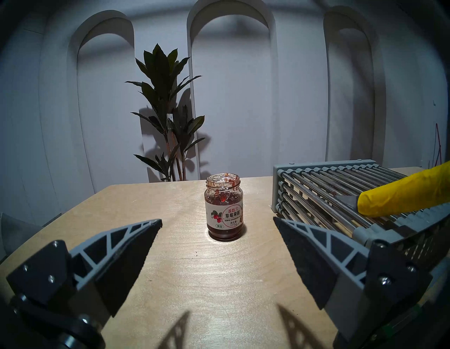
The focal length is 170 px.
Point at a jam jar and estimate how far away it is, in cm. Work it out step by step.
Location: (224, 194)
Edge pixels: (223, 173), (223, 240)
Size in the image = 240 − 173 = 67 px
Real size ≈ 10.0 cm
Distance = focal length × real size / size in the image = 170 × 10.0 / 67 = 25.4 cm
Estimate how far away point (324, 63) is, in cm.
142.8
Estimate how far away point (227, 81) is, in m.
1.639
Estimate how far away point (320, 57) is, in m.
1.416
